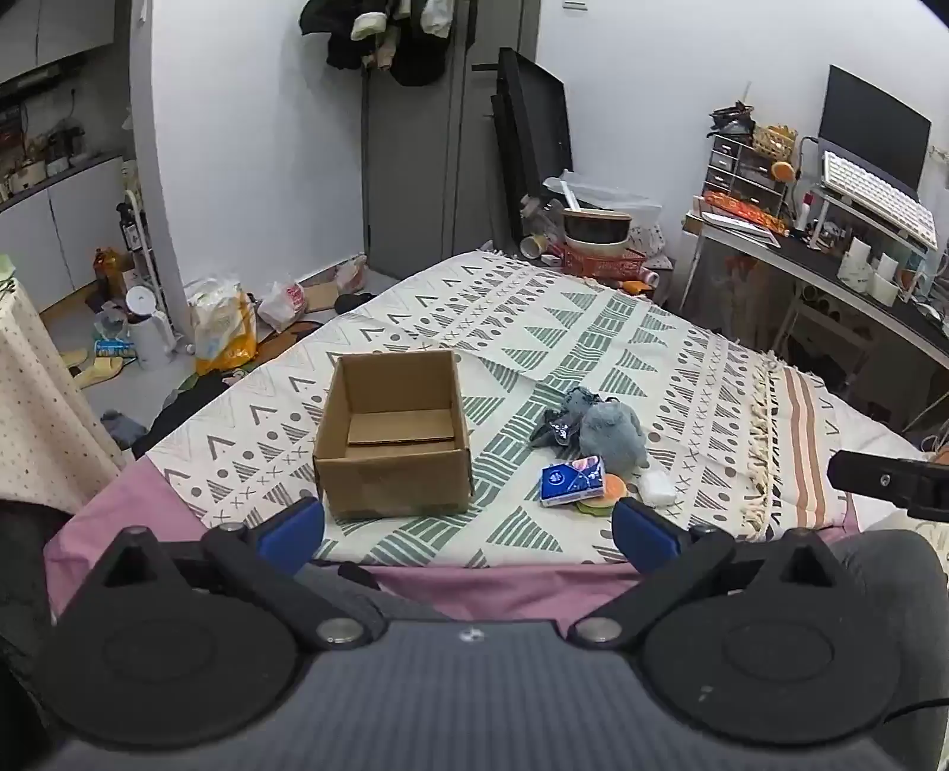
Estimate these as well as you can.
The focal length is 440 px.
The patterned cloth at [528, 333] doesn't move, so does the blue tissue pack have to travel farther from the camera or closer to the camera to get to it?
farther
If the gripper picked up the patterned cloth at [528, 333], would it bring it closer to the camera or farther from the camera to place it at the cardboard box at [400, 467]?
closer
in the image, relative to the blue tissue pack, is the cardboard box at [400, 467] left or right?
left
